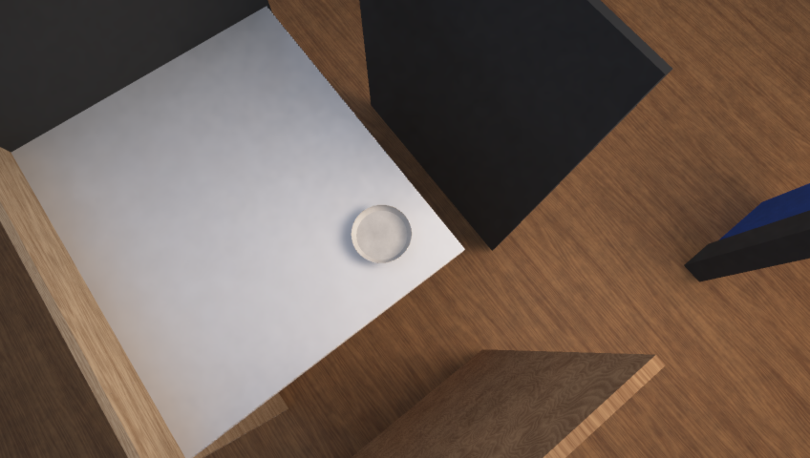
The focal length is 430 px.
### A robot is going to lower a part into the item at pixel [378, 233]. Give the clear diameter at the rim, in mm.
160

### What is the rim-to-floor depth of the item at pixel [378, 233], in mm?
16

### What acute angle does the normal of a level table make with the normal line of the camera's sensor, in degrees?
16

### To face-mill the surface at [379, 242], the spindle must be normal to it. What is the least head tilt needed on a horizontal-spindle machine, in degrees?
90

